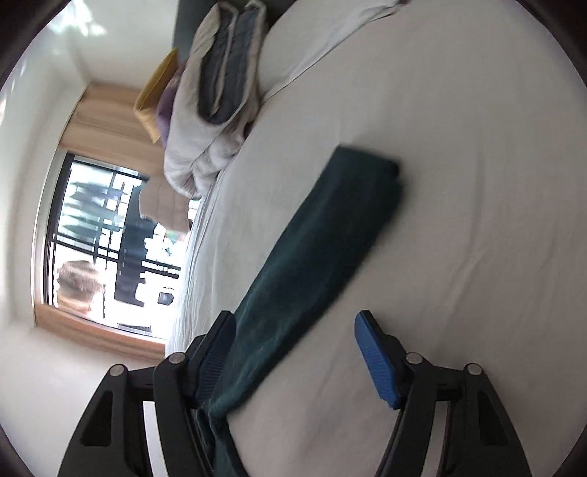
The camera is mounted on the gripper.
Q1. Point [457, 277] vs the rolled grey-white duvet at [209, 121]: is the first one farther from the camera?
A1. no

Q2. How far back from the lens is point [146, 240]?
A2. Its depth is about 241.5 cm.

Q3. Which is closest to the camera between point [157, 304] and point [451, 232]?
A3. Point [451, 232] is closest.

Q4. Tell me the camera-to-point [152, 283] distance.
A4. About 271.2 cm.

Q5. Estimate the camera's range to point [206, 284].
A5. It's roughly 47.9 cm from the lens.

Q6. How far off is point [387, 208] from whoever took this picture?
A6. Around 12.9 cm.

